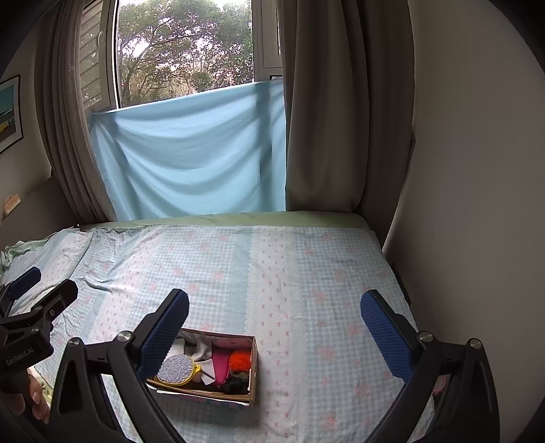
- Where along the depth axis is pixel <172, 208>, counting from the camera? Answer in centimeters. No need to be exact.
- The camera is 118 cm from pixel <172, 208>.
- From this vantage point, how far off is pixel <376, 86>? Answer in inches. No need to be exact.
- Its depth is about 23 in.
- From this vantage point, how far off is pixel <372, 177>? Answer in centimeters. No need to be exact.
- I'd estimate 83 cm.
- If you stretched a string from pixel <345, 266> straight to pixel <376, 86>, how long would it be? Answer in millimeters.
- About 710 mm, straight-line.
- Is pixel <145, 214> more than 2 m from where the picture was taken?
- no
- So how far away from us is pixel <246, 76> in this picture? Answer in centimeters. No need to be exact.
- About 82 cm from the camera.
